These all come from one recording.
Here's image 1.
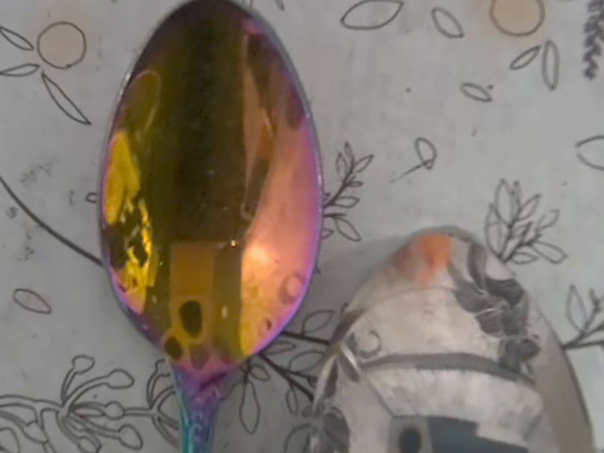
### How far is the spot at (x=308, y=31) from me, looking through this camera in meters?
0.102

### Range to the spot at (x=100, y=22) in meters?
0.096

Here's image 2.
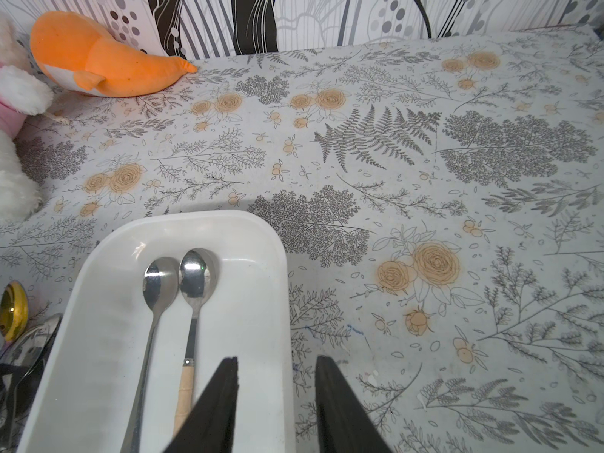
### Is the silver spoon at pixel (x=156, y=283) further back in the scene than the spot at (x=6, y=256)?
No.

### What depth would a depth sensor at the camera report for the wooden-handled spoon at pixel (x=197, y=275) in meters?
0.221

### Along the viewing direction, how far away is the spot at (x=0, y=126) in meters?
0.275

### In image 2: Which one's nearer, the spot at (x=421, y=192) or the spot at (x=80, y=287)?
spot at (x=80, y=287)

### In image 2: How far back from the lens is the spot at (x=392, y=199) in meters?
0.276

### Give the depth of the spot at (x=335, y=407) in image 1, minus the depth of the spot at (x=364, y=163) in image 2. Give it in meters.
-0.201

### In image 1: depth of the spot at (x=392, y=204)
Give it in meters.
0.104

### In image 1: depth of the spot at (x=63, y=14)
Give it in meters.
0.095

